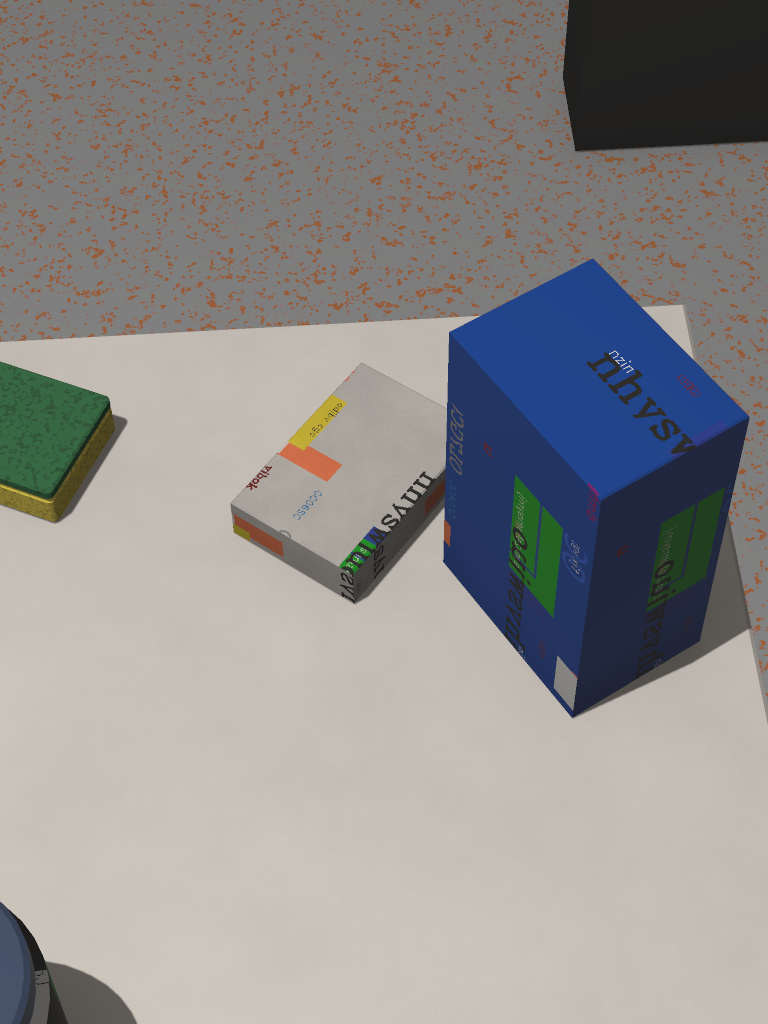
Q1. Is the box at (x=586, y=482) nearer to the point the photo was taken from than the spot at pixel (x=431, y=632)?
A1. Yes.

Q2. How far is the spot at pixel (x=571, y=941) from me, looking through this camera (inches)?
A2. 30.5 inches.

Q3. Looking at this photo, what's the depth of the spot at pixel (x=38, y=332) (inches)?
A3. 77.7 inches.

Q4. Going by depth from the camera, is the spot at pixel (x=22, y=403) the nearer one relative to the spot at pixel (x=123, y=293)?
A4. Yes.

Q5. How far does the camera sit from the spot at pixel (x=368, y=343) (inches)?
A5. 37.6 inches.

Q6. How much is the distance from the spot at pixel (x=431, y=632) to the box at (x=586, y=482) (inches)?
A6. 6.6 inches.

Q7. Depth to the spot at pixel (x=394, y=397), please. [inches]
A7. 35.6 inches.

